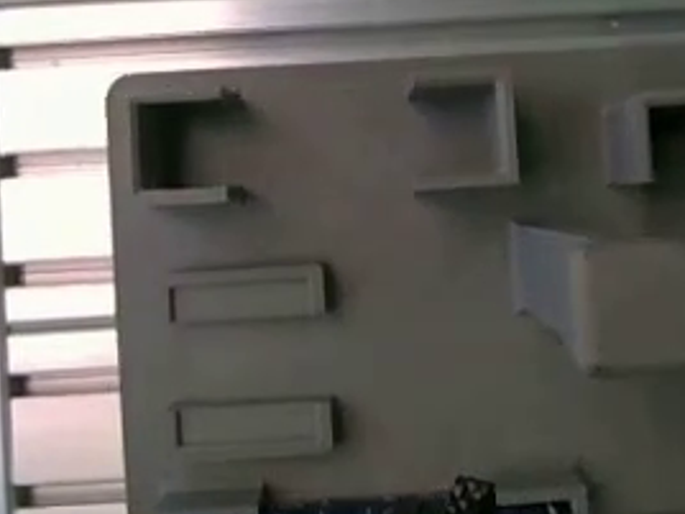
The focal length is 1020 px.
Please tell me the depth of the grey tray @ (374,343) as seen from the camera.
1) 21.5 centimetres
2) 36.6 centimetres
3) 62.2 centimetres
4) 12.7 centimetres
2)
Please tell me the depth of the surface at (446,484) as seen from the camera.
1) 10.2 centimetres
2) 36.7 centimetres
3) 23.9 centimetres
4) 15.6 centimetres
2)
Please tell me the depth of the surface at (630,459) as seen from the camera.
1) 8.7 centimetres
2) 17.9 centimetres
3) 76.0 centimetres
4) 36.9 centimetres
4)
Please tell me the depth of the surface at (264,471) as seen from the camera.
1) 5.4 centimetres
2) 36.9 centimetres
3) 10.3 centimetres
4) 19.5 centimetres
2)
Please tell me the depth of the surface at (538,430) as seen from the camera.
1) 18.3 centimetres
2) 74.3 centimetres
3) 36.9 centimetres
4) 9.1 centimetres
3)
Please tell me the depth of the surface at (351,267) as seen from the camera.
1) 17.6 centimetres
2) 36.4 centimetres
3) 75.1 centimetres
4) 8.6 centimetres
2)
